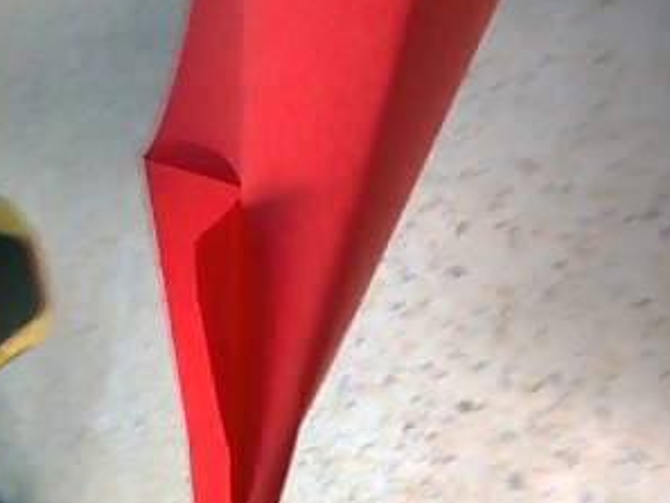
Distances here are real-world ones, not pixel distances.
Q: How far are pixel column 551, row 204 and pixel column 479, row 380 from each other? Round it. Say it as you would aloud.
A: Five centimetres.
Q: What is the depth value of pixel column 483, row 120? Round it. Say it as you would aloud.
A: Twenty-four centimetres.
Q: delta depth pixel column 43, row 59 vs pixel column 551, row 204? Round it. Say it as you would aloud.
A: Twenty-seven centimetres.
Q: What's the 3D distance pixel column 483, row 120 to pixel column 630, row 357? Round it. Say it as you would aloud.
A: Seven centimetres.
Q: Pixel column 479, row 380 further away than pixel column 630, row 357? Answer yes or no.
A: Yes.
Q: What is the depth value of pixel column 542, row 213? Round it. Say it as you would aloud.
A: Twenty-three centimetres.
